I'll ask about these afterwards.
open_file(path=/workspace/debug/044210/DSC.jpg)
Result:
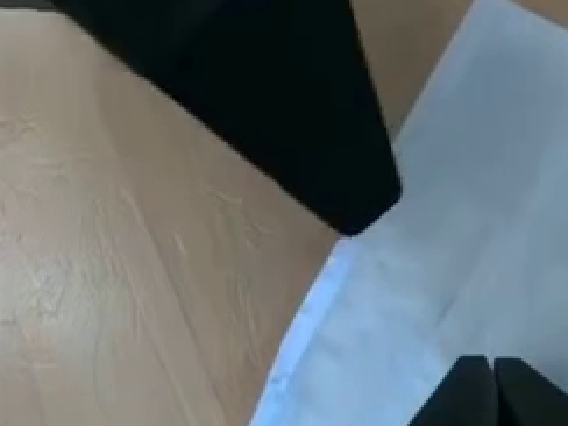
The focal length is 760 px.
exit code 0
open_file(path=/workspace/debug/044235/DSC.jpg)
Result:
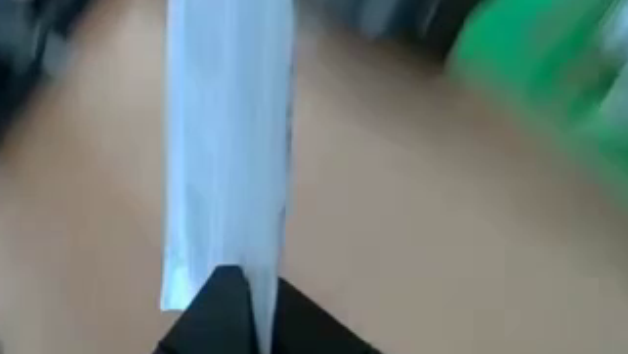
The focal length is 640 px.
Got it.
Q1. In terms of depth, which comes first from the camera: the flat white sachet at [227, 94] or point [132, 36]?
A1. The flat white sachet at [227, 94].

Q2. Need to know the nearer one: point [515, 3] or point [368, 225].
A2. Point [515, 3].

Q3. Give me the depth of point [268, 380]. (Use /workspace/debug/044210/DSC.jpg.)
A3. 139 mm.

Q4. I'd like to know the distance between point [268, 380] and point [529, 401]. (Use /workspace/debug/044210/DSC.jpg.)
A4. 64 mm.

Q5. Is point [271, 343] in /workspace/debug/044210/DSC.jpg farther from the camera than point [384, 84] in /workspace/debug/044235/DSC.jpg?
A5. No.

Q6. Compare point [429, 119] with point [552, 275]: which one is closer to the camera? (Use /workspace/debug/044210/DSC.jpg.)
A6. Point [552, 275].

